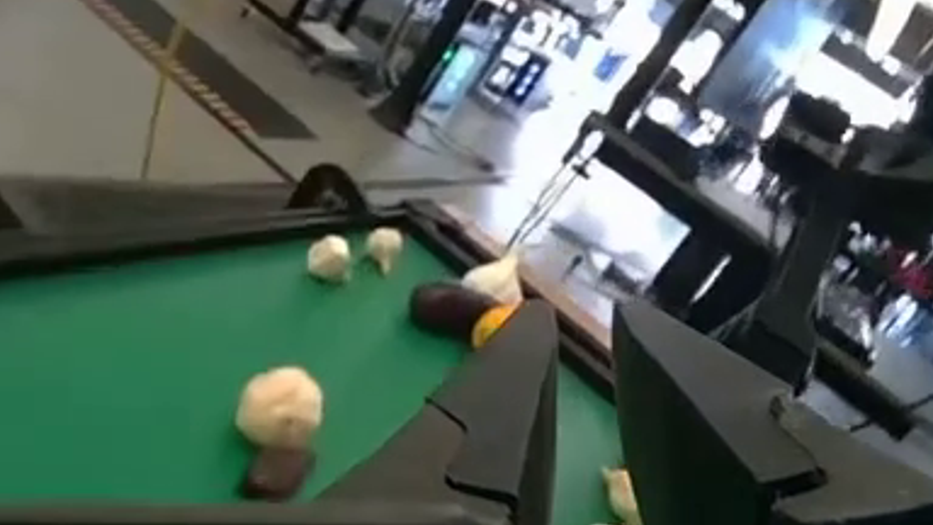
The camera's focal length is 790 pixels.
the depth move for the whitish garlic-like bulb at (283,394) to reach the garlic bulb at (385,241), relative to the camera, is farther
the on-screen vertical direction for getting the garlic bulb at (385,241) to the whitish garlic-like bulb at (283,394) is down
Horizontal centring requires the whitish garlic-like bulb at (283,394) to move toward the right.
